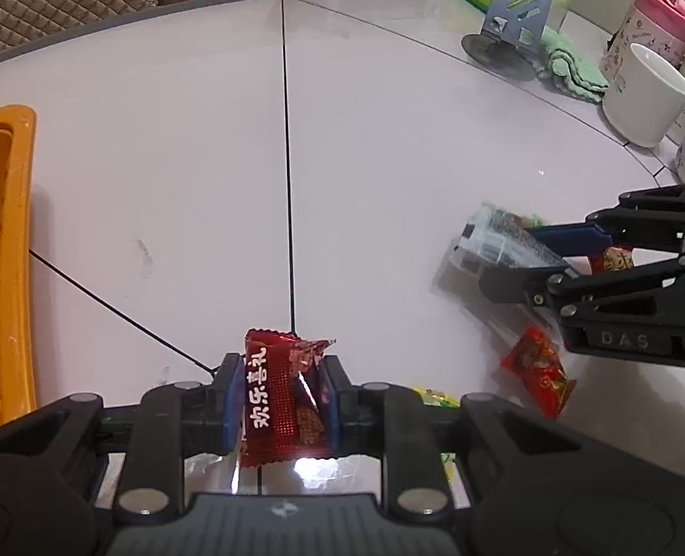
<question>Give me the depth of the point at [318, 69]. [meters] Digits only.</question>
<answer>0.369</answer>
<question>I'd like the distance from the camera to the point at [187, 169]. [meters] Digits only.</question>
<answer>0.277</answer>
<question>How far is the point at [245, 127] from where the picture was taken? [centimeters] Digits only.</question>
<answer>31.0</answer>
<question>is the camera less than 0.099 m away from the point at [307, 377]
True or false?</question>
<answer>false</answer>
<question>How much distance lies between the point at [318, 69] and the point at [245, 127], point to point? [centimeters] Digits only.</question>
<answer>10.3</answer>
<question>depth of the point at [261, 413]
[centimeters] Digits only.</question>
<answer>14.8</answer>
